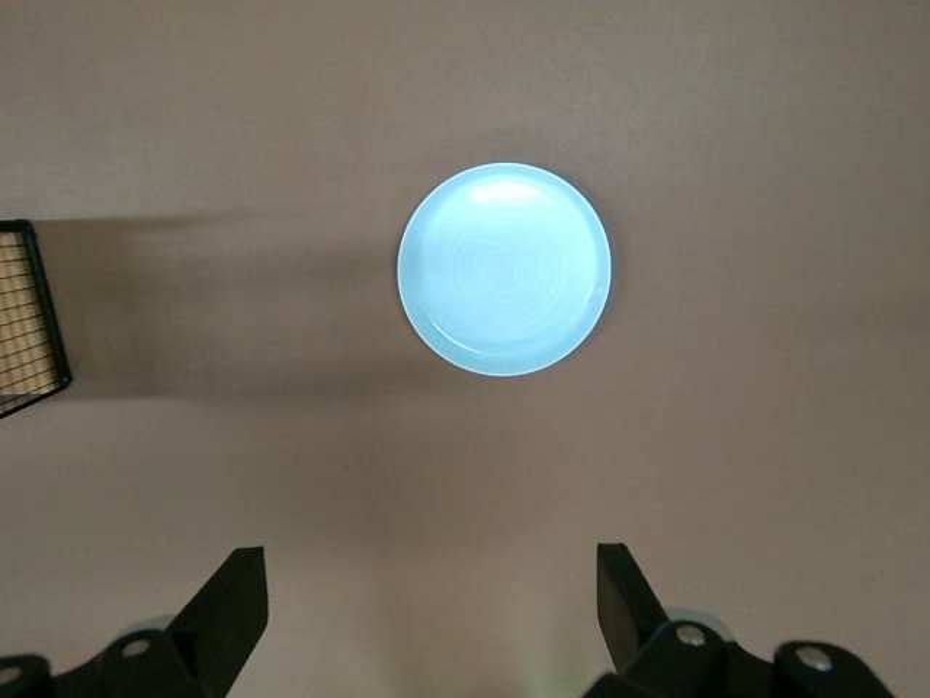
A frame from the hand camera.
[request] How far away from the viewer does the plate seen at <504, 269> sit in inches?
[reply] 19.8 in
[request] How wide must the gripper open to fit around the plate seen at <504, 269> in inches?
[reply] 7.4 in
